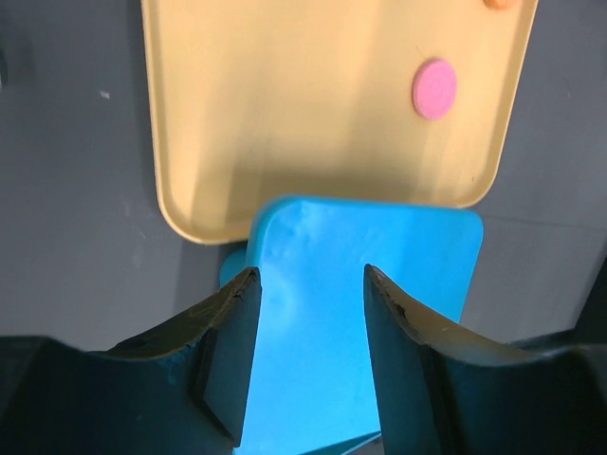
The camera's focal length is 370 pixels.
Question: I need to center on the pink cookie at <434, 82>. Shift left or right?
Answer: right

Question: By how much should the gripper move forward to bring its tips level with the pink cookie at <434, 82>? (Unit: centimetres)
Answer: 19.1

